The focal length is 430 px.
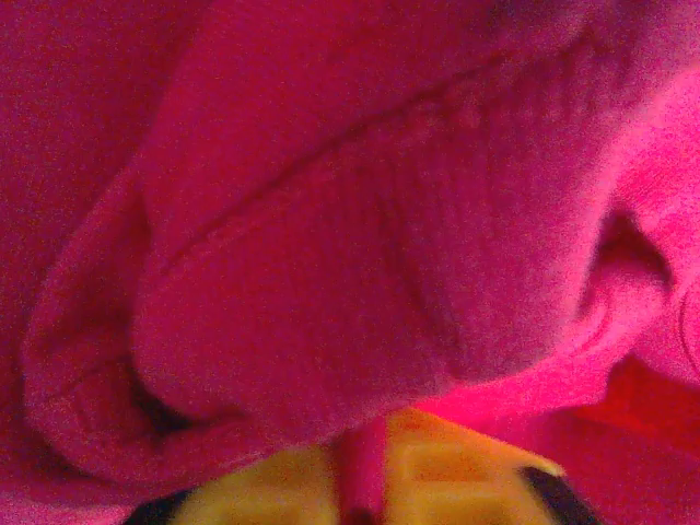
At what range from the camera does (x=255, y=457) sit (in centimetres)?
6.4

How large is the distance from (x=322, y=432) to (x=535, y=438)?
116 millimetres

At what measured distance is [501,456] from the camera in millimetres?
66

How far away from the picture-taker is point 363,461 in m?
0.07

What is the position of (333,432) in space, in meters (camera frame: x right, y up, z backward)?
(-0.003, -0.025, -0.062)

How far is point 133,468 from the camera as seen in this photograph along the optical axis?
0.215 feet

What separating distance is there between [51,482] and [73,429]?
15 mm

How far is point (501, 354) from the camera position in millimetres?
62

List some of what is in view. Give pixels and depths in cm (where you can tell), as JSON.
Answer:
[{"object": "t-shirt", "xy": [328, 219]}, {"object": "red cloth", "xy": [361, 470], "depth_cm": 6.4}]

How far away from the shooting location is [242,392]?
0.202ft

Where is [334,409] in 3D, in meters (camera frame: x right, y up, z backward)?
(-0.003, -0.021, -0.061)

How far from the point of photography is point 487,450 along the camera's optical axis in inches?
2.70

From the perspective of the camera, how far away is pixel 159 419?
0.07 metres

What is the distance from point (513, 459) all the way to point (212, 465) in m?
0.05

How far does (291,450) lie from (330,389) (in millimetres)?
16
